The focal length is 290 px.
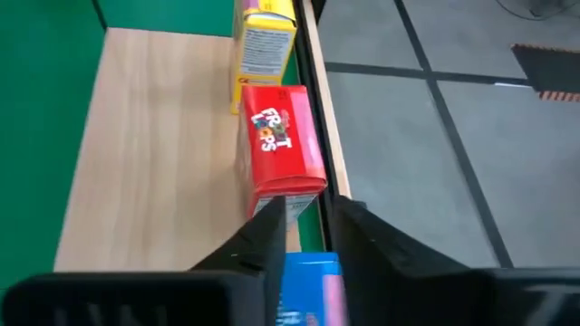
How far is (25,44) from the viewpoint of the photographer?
0.351m

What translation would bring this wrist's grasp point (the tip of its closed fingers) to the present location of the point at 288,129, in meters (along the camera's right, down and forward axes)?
(-0.011, -0.038, 0.064)

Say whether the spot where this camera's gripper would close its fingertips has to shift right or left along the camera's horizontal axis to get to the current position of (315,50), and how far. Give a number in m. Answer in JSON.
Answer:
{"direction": "right", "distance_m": 0.028}

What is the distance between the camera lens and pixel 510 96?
1782 millimetres

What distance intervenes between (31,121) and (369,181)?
119.4 centimetres

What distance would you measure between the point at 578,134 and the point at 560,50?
794 mm

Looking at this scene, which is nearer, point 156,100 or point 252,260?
point 252,260

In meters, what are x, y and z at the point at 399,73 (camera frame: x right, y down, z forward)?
(0.631, -0.503, 1.677)

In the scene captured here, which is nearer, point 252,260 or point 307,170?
point 252,260

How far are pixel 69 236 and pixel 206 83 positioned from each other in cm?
19.3

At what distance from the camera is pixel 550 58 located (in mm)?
2047

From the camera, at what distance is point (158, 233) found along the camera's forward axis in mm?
248

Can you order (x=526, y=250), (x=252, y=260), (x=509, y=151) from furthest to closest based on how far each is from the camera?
(x=509, y=151)
(x=526, y=250)
(x=252, y=260)

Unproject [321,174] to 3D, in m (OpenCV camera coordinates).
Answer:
(0.018, 0.007, 0.166)

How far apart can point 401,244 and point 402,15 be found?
2241 mm

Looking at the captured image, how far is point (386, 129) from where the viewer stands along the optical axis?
147.2cm

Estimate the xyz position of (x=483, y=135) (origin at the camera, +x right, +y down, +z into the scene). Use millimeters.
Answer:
(1058, -143, 1586)

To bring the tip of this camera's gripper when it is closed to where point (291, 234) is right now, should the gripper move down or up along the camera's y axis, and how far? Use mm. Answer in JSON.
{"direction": "down", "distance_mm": 49}

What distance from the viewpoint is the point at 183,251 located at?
9.66 inches

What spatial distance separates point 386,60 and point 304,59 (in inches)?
58.11

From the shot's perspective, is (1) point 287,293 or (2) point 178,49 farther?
(2) point 178,49

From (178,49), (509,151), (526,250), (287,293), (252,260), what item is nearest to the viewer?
(252,260)

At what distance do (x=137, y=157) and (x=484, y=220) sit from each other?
4.982 ft

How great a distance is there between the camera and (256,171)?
162 mm

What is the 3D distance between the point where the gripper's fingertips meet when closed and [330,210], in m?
0.214

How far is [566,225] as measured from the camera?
1.420 meters

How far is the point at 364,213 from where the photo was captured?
0.088 m
